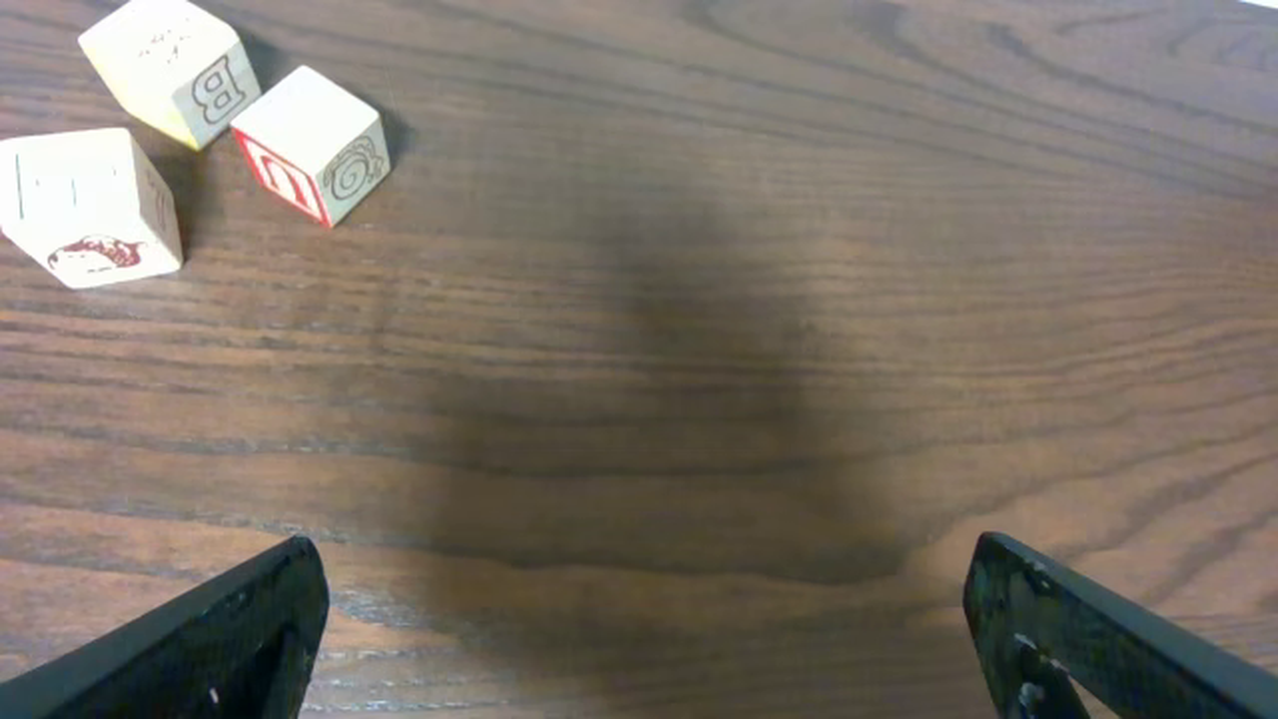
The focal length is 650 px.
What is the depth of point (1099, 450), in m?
0.250
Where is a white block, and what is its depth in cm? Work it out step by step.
Location: (86, 198)
Opposite edges: (77, 132), (96, 285)
Apparent size = √((96 - 77)² + (285 - 132)²) = 154 px
Physical size ≈ 4.2 cm
Distance from the camera = focal length · physical size / apparent size = 650 · 4.2 / 154 = 17.7 cm
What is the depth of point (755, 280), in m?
0.244
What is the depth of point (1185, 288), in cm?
29.6
